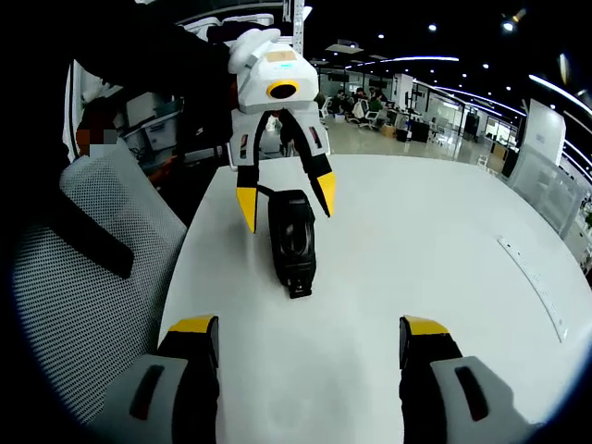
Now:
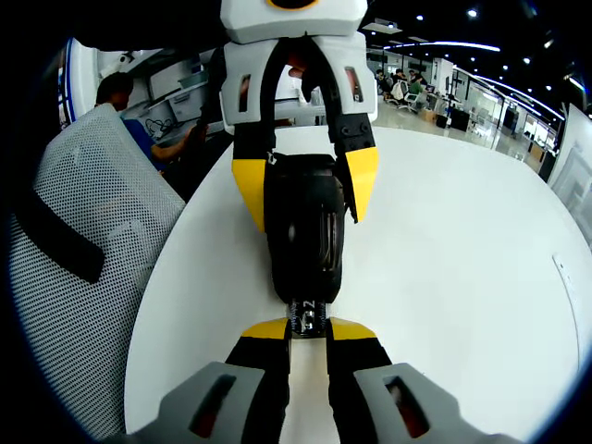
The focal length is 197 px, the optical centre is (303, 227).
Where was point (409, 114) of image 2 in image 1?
[370, 131]
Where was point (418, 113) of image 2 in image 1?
[379, 129]
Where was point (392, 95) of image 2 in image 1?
[353, 114]
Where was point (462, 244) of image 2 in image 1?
[404, 237]
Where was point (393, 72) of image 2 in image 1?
[354, 91]
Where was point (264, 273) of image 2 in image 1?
[264, 267]
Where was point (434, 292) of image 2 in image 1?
[382, 268]
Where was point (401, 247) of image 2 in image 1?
[356, 243]
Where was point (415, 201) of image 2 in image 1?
[366, 211]
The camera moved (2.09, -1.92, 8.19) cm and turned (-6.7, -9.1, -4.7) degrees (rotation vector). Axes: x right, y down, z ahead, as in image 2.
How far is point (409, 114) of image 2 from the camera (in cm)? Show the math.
Match in image 1: (370, 131)
Lens distortion: too large to triangulate
Depth by eye ≈ 338.8 cm
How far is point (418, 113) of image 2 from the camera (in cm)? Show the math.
Match in image 1: (379, 129)
Lens distortion: too large to triangulate
Depth by eye ≈ 333.8 cm
